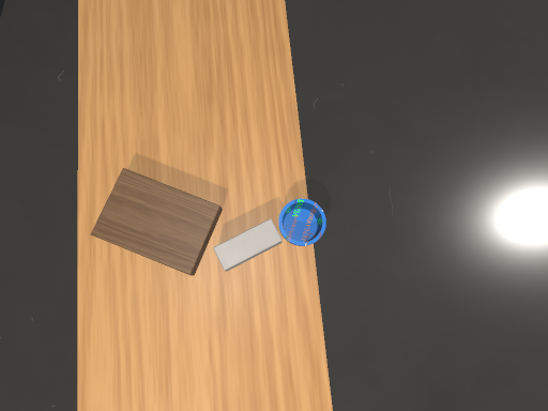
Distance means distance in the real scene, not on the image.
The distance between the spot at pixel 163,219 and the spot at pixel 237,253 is 3 in.
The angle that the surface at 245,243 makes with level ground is 0°.
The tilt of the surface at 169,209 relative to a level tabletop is 0°.
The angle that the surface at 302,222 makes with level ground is 0°.
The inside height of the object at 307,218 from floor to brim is 1 in.
